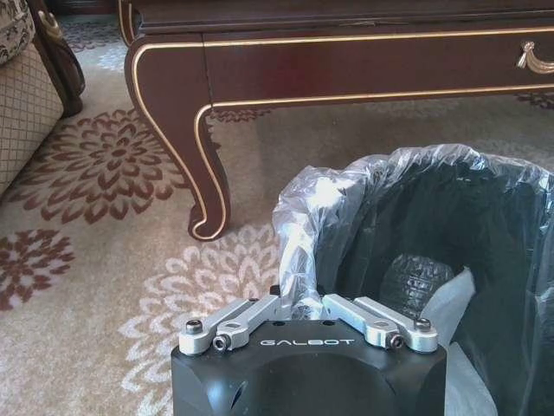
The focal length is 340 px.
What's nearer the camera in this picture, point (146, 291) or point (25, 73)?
point (146, 291)
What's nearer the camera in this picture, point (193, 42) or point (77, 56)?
point (193, 42)
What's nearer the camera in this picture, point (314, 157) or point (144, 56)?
point (144, 56)
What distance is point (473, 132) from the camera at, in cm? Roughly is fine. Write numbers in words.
one hundred ten centimetres
